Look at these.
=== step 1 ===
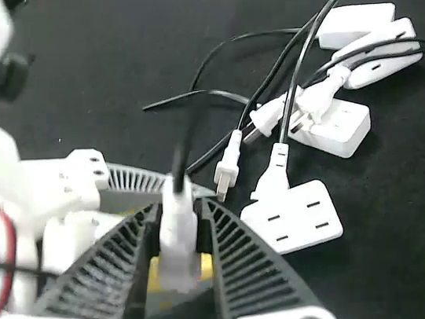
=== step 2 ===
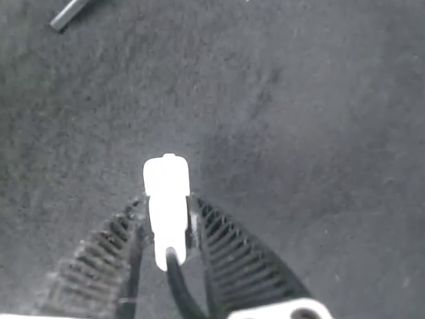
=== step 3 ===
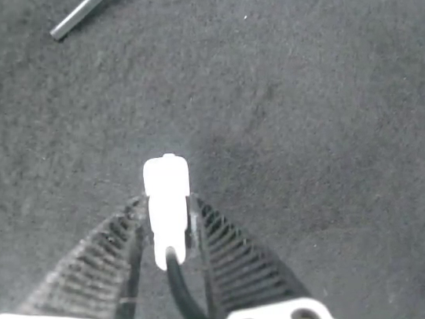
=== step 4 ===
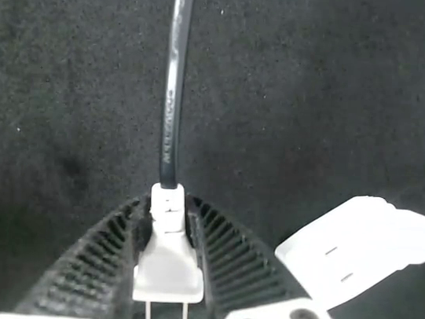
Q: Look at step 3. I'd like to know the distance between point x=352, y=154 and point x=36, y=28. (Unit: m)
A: Approx. 0.141 metres
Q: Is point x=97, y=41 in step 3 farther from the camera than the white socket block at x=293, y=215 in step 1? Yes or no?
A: No
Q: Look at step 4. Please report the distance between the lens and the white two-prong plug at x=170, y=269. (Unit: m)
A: Approx. 0.119 metres
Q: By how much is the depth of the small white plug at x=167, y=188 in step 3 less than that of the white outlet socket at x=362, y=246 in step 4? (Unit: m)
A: 0.029 metres
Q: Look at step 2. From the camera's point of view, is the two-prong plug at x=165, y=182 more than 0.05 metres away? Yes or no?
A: Yes
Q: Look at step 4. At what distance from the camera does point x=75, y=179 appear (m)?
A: Approx. 0.157 metres
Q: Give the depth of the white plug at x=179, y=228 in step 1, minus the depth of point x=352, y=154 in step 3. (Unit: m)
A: -0.048 metres
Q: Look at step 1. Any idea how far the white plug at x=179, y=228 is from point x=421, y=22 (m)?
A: Approx. 0.231 metres
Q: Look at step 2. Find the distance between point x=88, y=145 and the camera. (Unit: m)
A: Approx. 0.145 metres
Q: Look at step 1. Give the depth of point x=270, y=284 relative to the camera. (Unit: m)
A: Approx. 0.089 metres
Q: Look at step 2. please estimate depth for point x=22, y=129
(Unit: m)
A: Approx. 0.140 metres
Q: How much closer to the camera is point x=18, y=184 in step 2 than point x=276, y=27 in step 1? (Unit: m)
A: 0.146 metres
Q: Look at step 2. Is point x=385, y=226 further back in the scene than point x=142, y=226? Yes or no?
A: Yes
